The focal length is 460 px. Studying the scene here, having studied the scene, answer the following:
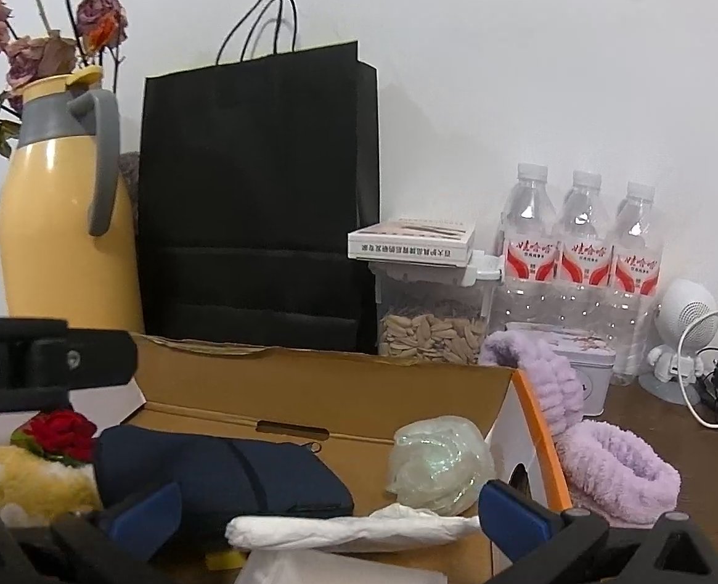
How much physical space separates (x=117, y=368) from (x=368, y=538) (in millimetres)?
118

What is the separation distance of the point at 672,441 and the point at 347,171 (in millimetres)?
387

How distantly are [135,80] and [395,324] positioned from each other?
0.494m

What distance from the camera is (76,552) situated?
2.35 inches

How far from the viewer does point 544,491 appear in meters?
0.182

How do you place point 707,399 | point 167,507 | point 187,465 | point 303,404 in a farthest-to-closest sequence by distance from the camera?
point 707,399
point 303,404
point 187,465
point 167,507

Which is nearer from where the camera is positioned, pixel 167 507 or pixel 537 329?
pixel 167 507

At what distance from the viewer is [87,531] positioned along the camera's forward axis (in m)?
0.067

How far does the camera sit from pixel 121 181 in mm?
374

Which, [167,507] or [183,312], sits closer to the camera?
[167,507]

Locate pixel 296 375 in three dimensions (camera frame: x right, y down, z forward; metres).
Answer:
(-0.045, 0.061, 0.329)

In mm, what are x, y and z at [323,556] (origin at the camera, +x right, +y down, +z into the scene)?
(-13, 103, 158)

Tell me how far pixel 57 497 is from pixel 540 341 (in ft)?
1.093

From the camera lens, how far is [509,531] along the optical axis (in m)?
0.105

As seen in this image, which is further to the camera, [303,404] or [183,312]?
[183,312]

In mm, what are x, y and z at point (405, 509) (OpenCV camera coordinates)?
(23, 101, 199)

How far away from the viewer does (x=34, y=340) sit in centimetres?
9.4

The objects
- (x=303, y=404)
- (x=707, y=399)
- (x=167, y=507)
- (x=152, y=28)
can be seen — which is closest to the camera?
(x=167, y=507)

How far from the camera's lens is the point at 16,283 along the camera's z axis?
0.326 metres

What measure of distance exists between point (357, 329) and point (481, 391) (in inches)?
6.12

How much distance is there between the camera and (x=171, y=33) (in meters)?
0.519

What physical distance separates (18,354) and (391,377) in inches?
9.98

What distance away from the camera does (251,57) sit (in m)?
0.509
